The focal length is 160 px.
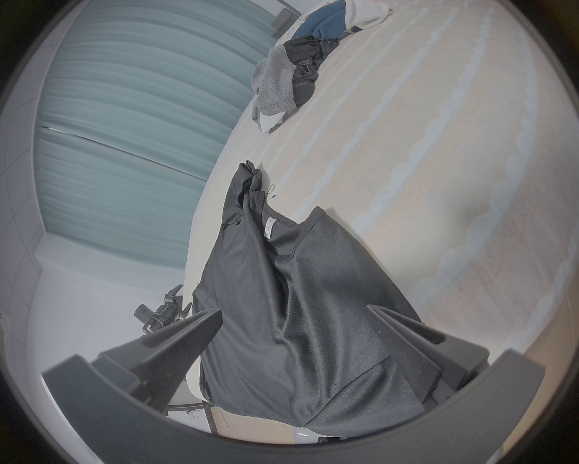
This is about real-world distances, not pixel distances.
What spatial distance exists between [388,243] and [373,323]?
63 millimetres

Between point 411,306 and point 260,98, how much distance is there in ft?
1.32

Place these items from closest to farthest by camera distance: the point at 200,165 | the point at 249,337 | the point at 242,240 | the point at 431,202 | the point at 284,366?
1. the point at 431,202
2. the point at 284,366
3. the point at 249,337
4. the point at 242,240
5. the point at 200,165

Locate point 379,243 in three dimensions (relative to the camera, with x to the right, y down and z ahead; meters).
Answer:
(0.074, 0.009, 0.117)

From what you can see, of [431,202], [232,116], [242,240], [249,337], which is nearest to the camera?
[431,202]

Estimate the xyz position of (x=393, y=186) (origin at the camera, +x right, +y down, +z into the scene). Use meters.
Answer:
(0.090, -0.039, 0.117)

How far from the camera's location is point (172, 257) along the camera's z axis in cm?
198.4

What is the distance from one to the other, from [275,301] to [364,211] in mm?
136

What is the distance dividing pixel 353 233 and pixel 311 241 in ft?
0.14

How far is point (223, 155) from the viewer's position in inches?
35.30

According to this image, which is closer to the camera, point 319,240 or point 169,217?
point 319,240

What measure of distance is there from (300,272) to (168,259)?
102.33 inches

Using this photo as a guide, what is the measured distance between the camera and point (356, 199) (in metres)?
0.14

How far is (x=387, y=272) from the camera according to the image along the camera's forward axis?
0.11 meters

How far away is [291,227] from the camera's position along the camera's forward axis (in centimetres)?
19.5

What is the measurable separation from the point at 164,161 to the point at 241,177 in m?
1.47

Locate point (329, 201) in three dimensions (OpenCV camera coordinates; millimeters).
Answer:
(45, -34, 170)

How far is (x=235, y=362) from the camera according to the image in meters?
0.22

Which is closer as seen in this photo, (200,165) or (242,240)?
(242,240)

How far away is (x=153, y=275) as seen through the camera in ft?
6.04

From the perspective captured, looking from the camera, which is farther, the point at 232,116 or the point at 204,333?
the point at 232,116

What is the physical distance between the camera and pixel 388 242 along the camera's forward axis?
0.11 m

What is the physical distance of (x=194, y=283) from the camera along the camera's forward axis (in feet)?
2.09
